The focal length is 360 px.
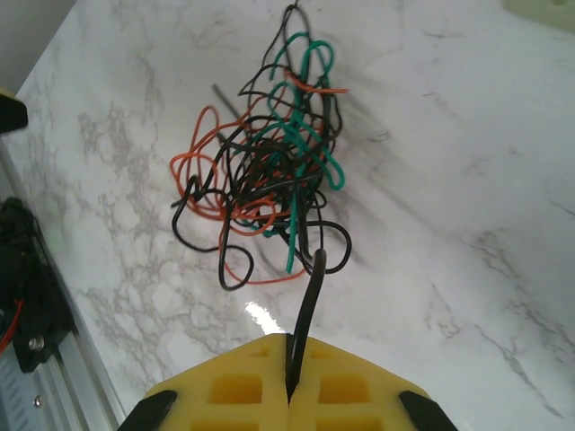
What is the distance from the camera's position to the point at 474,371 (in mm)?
170

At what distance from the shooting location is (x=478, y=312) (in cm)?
17.5

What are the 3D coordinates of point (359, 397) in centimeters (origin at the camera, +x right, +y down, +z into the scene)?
(1.5, 3.6, 7.1)

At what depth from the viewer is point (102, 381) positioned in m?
0.29

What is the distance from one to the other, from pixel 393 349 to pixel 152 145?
0.26m

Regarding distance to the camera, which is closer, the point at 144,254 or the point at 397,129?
the point at 397,129

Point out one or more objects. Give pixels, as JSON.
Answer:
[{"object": "black cable", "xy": [307, 292]}]

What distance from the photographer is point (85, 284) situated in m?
0.32

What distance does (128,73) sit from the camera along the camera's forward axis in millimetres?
363

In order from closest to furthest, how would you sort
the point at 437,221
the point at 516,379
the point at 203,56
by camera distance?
the point at 516,379, the point at 437,221, the point at 203,56

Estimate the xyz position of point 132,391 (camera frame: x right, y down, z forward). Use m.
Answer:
(-0.118, 0.133, 0.268)

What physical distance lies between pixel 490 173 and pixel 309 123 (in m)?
0.11

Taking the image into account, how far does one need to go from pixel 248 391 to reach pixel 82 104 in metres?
0.42

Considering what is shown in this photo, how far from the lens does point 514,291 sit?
17.0 centimetres

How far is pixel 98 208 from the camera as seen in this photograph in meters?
0.34

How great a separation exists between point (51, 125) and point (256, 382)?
0.46m

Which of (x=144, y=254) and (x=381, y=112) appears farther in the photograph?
(x=144, y=254)

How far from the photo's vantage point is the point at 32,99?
1.488ft
